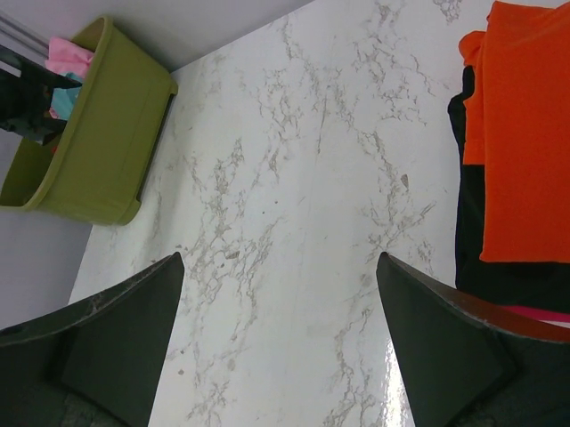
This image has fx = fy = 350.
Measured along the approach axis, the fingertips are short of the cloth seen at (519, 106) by 12.7 cm.
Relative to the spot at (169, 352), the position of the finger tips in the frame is higher.
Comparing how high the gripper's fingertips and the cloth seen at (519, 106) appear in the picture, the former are lower.
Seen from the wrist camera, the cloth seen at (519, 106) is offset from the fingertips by 16.4 cm right.
